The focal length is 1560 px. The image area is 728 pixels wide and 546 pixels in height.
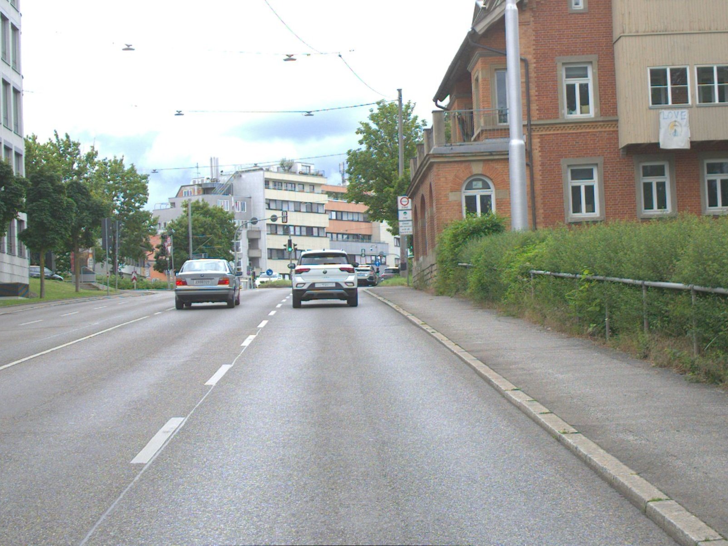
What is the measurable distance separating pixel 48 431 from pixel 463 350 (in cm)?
962

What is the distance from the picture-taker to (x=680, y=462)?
10.3 metres

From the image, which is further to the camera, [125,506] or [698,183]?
[698,183]

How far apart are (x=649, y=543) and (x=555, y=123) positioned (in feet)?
142

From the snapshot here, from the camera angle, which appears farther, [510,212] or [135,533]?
[510,212]

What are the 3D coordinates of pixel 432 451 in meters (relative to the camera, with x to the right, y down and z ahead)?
(0.51, 1.32, 11.65)

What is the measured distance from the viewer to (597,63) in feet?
167

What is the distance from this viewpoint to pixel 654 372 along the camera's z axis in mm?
16748

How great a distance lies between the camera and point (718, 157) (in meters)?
50.8

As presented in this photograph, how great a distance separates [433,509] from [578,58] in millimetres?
42863

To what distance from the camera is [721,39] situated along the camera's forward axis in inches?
1947

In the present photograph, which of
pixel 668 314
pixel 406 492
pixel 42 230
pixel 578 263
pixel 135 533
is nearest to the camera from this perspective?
pixel 135 533

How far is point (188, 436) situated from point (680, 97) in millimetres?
40628

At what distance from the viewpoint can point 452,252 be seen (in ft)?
161

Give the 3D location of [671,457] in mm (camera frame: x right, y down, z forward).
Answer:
(2083, 1237, 10595)

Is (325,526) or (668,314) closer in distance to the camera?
(325,526)

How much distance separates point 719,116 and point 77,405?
37.3 meters

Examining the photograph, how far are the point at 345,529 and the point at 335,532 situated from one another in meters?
0.07

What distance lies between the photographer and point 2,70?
3004 inches

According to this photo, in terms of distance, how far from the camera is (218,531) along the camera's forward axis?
8.35 meters

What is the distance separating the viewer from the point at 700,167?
5061cm

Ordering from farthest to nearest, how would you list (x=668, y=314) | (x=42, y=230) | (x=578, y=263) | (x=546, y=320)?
(x=42, y=230)
(x=546, y=320)
(x=578, y=263)
(x=668, y=314)

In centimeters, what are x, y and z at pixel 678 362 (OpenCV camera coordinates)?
(338, 96, 1680)
